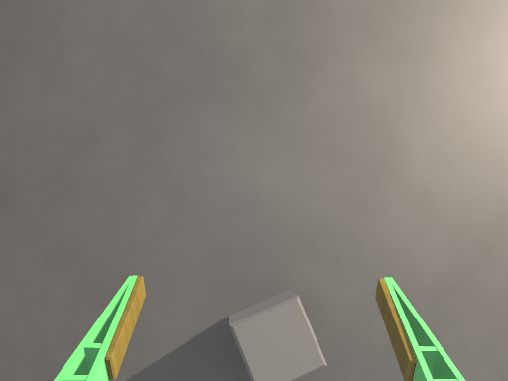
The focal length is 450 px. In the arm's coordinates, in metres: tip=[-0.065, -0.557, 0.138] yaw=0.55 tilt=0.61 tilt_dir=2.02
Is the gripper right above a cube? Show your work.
Cube: pixel (277, 339)
Spot straight below the gripper: (250, 275)
Offset right in the picture ≈ 0.010 m
Offset up in the picture ≈ -0.024 m
Picture right, in the arm's axes = (cos(yaw), sin(yaw)) = (cos(0.55), sin(0.55)) = (0.853, 0.523)
Picture up, in the arm's axes = (-sin(yaw), cos(yaw)) = (-0.523, 0.853)
Move = offset right · picture right + offset up · picture up = 0.010 · (0.853, 0.523) + (-0.024) · (-0.523, 0.853) = (0.021, -0.015) m
Goal = tip + move = (-0.065, -0.557) + (0.021, -0.015) = (-0.044, -0.572) m
Distance to move = √(0.021² + (-0.015)²) = 0.026 m
Lined up (within 0.02 m)? 0.026 ≥ 0.02, so no
